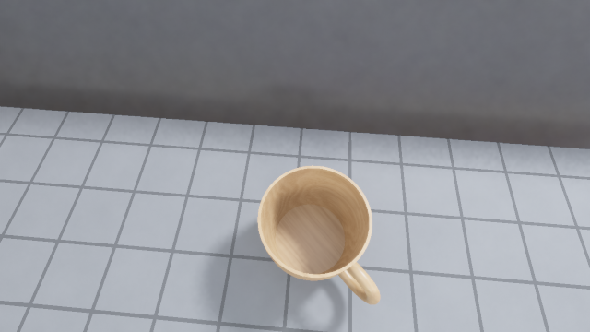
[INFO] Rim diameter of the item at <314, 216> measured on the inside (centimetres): 8.5
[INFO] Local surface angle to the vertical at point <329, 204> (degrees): 14
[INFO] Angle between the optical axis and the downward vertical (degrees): 26
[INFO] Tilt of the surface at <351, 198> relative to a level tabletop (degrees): 88
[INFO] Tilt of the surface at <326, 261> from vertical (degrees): 90
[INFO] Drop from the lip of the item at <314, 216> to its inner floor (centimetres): 7.2
